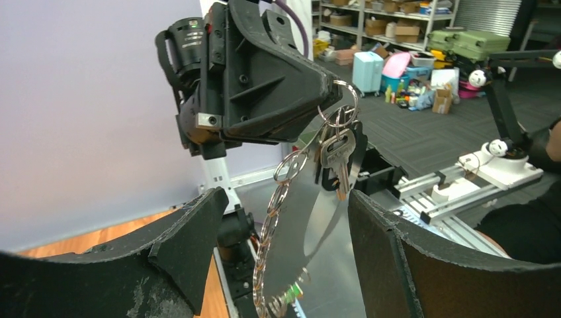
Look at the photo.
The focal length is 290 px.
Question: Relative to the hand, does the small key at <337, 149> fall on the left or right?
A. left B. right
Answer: B.

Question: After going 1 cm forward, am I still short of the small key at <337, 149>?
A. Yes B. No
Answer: A.

